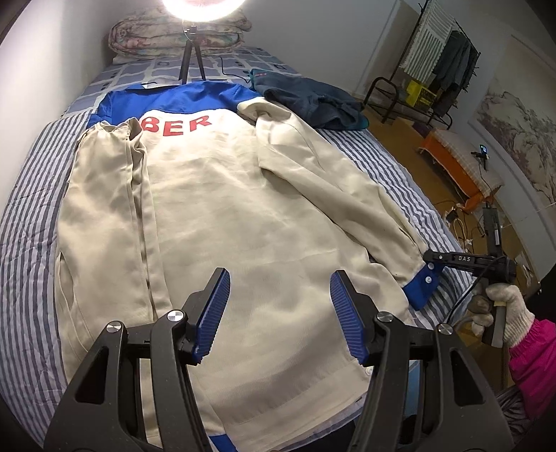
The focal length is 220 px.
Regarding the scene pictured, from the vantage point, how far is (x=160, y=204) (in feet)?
0.860

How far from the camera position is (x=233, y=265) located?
24.6 cm

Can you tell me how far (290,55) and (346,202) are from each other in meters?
1.691

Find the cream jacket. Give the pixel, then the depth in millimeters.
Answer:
(241,214), 288 millimeters

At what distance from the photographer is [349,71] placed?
5.520ft

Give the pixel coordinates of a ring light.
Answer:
(204, 4)

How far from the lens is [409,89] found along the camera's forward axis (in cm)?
174.9

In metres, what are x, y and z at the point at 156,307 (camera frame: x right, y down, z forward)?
(-0.124, 0.085, 0.190)

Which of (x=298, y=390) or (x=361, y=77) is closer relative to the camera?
(x=298, y=390)

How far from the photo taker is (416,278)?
30.1cm

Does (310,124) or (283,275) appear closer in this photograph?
(283,275)

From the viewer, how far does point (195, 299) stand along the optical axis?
0.087 metres

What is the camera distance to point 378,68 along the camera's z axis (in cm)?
174.2

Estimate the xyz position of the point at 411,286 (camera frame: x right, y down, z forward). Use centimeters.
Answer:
(21.1, 9.7, 29.2)

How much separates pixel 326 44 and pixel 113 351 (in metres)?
2.105

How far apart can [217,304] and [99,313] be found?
0.172 meters

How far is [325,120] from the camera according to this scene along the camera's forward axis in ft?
1.625

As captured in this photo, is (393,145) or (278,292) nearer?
(278,292)

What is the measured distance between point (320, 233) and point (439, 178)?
1859 mm
